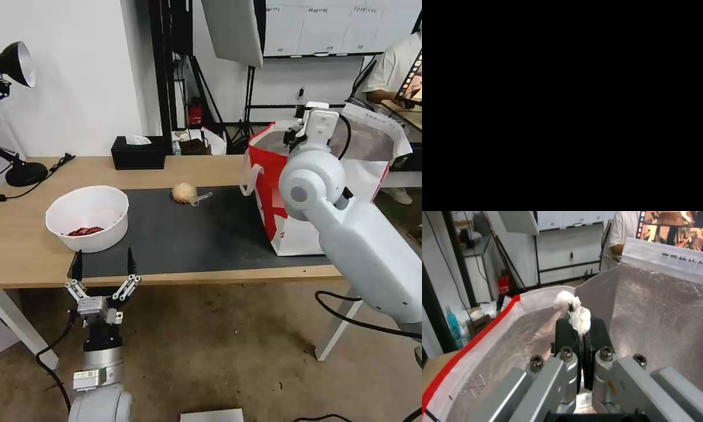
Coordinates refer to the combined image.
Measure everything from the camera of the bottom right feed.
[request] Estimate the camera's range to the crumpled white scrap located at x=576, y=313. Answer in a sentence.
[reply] The distance between the lens and the crumpled white scrap located at x=576, y=313 is 11.8 centimeters.
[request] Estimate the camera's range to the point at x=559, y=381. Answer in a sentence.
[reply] The distance between the lens and the point at x=559, y=381 is 7.9 centimeters.
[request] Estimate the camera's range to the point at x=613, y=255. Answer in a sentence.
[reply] The distance between the lens and the point at x=613, y=255 is 177.5 centimeters.
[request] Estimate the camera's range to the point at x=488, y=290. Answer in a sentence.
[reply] The distance between the lens and the point at x=488, y=290 is 162.0 centimeters.
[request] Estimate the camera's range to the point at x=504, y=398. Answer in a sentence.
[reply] The distance between the lens and the point at x=504, y=398 is 6.7 centimeters.
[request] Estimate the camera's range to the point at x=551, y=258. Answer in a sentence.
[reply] The distance between the lens and the point at x=551, y=258 is 277.8 centimeters.
